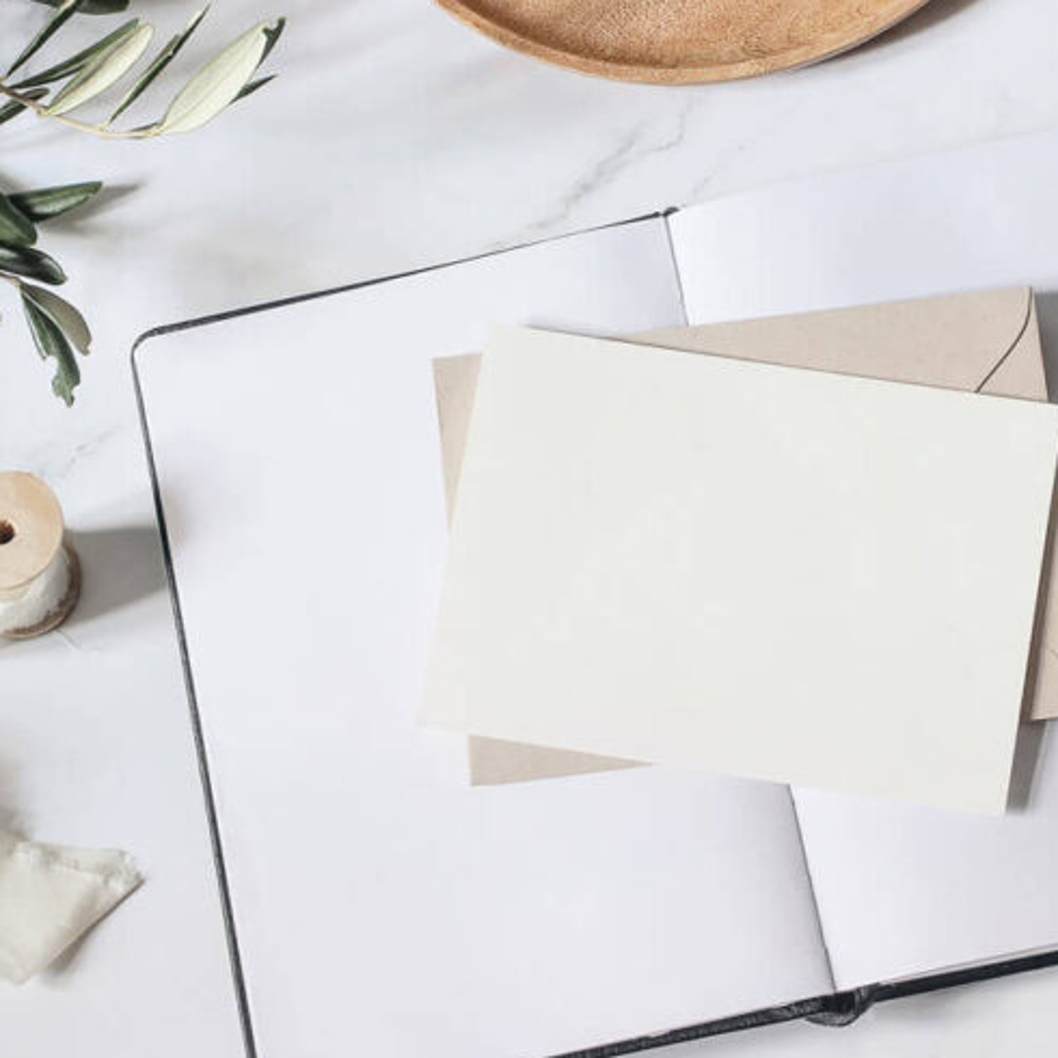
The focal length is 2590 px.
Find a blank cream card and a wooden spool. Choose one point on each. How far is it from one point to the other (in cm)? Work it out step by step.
Blank cream card: pixel (743, 566), depth ≈ 67.7 cm
Wooden spool: pixel (11, 543), depth ≈ 67.1 cm
Difference in the image plane ≈ 19.0 cm
Depth difference = 67.7 − 67.1 = 0.6 cm
Straight-line distance = √(difference in the image plane² + depth difference²) = √(19.0² + 0.6²) = 19.0 cm
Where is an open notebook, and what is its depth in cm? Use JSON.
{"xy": [739, 864], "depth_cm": 67.8}
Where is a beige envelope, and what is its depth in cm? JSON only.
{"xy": [869, 353], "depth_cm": 68.1}
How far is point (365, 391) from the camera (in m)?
0.697
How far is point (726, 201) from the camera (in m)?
0.690
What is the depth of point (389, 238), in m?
0.711
